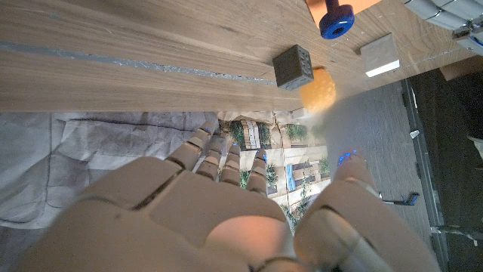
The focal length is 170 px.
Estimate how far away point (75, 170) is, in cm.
37.8
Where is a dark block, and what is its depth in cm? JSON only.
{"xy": [293, 65], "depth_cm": 29.8}
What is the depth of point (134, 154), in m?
0.449
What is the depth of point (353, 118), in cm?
223.8
